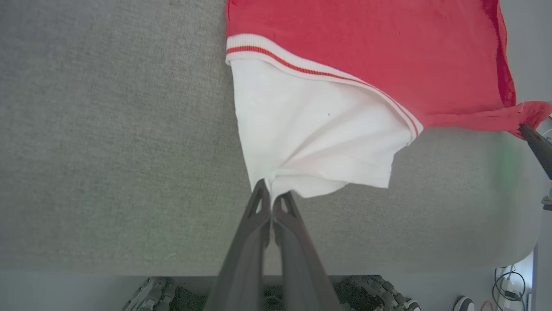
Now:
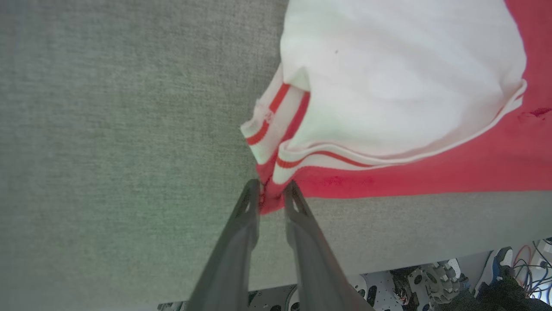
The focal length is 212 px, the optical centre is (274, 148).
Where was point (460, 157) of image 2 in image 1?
hidden
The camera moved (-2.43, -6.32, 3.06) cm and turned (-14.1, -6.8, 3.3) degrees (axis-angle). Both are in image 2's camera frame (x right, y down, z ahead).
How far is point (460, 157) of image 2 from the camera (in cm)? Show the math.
Match in image 1: hidden, so can't triangulate
Depth ≈ 14.5 cm
